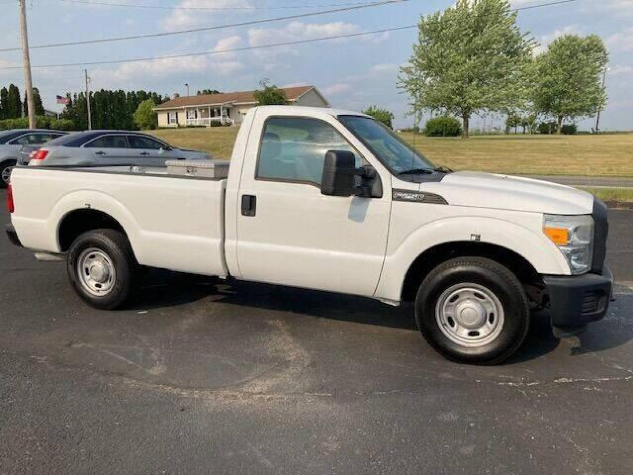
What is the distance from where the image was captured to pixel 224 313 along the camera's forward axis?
17.3 feet

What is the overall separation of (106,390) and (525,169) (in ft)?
75.2

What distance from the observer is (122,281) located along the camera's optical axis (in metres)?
5.13

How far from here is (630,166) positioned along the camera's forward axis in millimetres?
25359

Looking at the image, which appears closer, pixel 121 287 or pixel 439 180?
pixel 439 180

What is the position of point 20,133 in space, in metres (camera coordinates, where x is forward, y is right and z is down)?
(15.64, -8.54, -3.00)

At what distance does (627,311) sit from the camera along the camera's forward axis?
5.37 meters

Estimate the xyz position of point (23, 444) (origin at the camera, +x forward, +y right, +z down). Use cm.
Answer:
(306, -165, 117)

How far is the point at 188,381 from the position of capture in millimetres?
3859

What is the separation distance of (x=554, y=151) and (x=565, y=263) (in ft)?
107

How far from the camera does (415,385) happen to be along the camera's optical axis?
382 centimetres

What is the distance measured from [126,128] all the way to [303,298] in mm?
75597

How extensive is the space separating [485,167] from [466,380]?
21.9m

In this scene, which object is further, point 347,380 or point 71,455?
point 347,380

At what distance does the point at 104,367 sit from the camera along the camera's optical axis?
405 cm

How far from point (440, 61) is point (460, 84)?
107 inches

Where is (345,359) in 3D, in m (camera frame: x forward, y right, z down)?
(4.24, 0.23, 0.95)

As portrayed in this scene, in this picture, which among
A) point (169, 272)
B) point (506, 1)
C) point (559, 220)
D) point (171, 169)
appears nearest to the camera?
point (559, 220)

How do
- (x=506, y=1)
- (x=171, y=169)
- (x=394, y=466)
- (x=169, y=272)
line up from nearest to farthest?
(x=394, y=466) → (x=171, y=169) → (x=169, y=272) → (x=506, y=1)

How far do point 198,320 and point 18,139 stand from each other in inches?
518

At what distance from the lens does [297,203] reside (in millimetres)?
4367

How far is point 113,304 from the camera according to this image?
206 inches

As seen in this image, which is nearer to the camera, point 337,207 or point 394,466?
point 394,466
